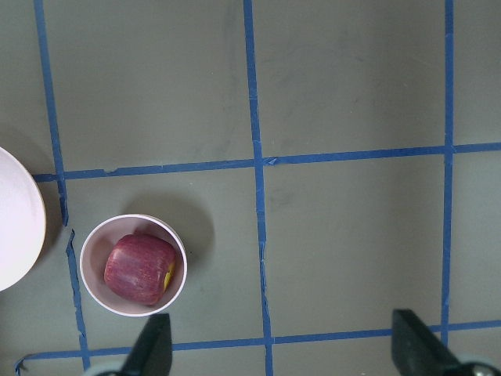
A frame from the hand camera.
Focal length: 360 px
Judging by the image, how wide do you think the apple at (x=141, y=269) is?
Something like 7.1 cm.
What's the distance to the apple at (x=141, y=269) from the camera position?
That's 39.0 cm.
